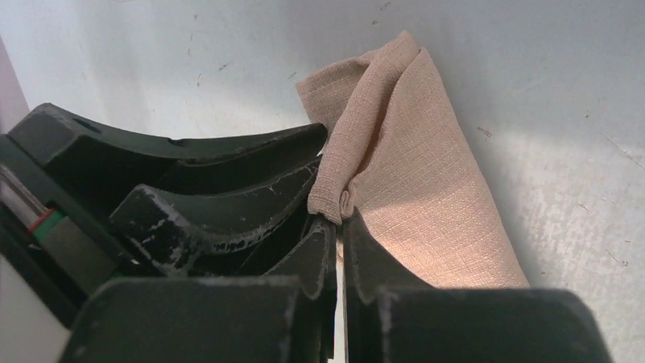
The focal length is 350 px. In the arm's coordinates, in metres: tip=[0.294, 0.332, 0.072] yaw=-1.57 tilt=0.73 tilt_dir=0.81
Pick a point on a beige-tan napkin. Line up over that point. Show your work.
Beige-tan napkin: at (399, 168)
Spot straight below the gripper: (398, 167)
Gap right in the image ≈ 0.013 m
Gap up in the image ≈ 0.012 m
Image right, in the arm's axes = (cos(yaw), sin(yaw)) = (cos(-1.57), sin(-1.57)) = (0.001, -1.000)
Image up, in the arm's axes = (-sin(yaw), cos(yaw)) = (1.000, 0.001)
Move = gap right * image right + gap up * image up = 0.013 * (0.001, -1.000) + 0.012 * (1.000, 0.001) = (0.012, -0.013) m
Target = tip + move = (0.294, 0.332) + (0.012, -0.013) = (0.306, 0.319) m
Length of the move = sqrt(0.012^2 + (-0.013)^2) = 0.018 m
Lined up before moving (within 0.02 m)? 0.018 < 0.02, so yes
